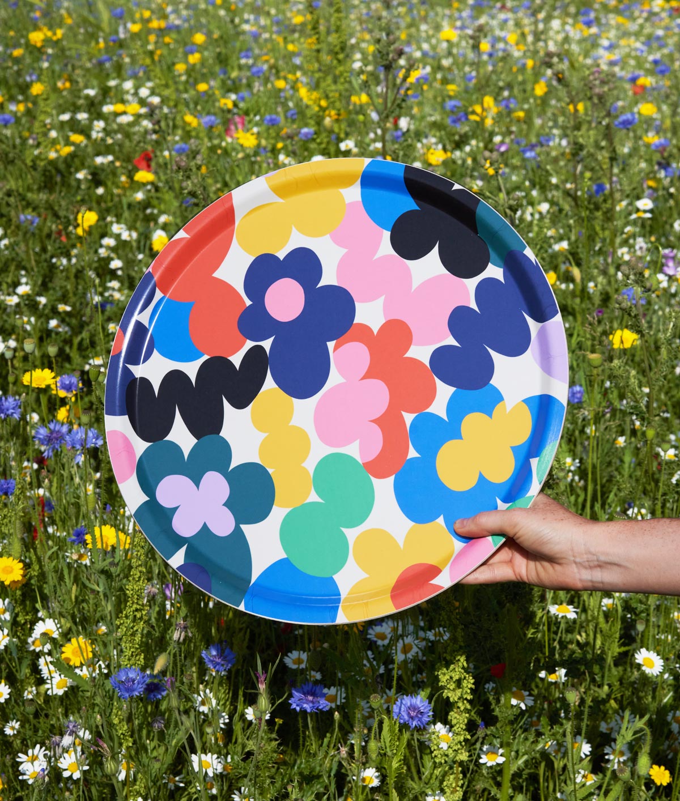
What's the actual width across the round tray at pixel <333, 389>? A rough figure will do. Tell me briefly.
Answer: Somewhere near 0.39m.
